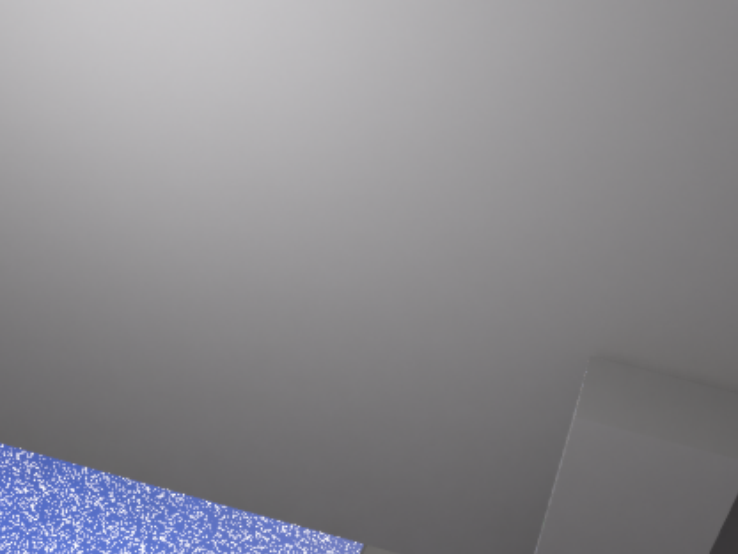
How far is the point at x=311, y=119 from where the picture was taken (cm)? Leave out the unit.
40.9

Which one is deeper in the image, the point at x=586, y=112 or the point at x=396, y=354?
point at x=396, y=354

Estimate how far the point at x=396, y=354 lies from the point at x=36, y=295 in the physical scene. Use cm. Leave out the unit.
13.5

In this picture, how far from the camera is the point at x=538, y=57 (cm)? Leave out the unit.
37.0

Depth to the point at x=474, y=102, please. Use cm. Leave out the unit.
38.7

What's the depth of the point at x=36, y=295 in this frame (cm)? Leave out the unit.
51.2

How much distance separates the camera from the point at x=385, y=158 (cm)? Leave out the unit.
41.2

